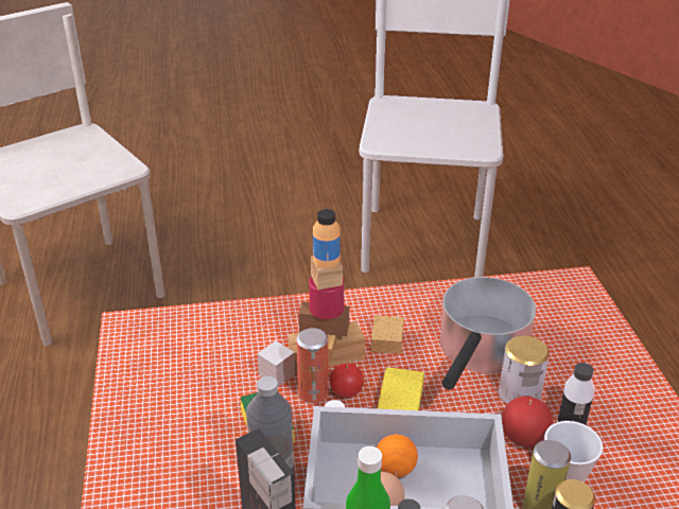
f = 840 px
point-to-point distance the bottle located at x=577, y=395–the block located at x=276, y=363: 0.51 m
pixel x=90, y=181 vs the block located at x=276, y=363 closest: the block located at x=276, y=363
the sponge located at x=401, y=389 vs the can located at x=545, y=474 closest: the can
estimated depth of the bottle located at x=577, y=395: 1.36 m
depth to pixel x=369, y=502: 1.10 m
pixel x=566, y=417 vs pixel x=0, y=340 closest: pixel x=566, y=417
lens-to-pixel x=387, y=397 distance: 1.45 m
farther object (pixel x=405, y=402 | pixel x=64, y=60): pixel x=64, y=60
